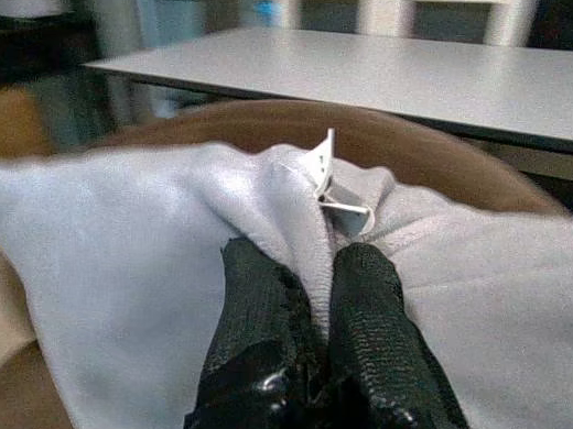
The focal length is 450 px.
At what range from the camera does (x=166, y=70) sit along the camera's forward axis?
920 millimetres

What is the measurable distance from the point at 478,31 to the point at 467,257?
1161 millimetres

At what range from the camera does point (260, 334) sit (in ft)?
0.209

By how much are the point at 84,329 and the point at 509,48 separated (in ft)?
3.835

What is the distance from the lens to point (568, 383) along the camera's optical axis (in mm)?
77

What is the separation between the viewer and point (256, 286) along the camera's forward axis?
7.2 cm

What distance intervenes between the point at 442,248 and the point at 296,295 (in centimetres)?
5.1

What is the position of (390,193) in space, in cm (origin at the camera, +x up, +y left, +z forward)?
(0.6, -2.9, 12.6)

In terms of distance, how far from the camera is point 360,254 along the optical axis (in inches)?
3.00

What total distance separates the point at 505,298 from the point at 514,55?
1.079 m

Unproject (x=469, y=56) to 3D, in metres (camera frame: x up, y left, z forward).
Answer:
(0.344, -0.399, 0.988)

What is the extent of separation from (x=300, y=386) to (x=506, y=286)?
2.08 inches

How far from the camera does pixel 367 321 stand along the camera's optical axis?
6.5cm

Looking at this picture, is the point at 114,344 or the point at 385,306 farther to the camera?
the point at 114,344

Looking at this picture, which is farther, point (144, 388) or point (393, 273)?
point (144, 388)

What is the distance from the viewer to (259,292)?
0.232 feet

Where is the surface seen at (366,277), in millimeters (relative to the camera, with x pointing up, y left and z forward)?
(-10, -13, 72)

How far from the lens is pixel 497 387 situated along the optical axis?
8.1cm

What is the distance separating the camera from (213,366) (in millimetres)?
63

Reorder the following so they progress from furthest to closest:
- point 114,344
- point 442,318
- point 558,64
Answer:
point 558,64, point 114,344, point 442,318

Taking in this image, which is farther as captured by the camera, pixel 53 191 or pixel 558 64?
pixel 558 64

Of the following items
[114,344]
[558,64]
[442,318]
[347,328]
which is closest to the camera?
[347,328]

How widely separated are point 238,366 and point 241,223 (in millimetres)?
35
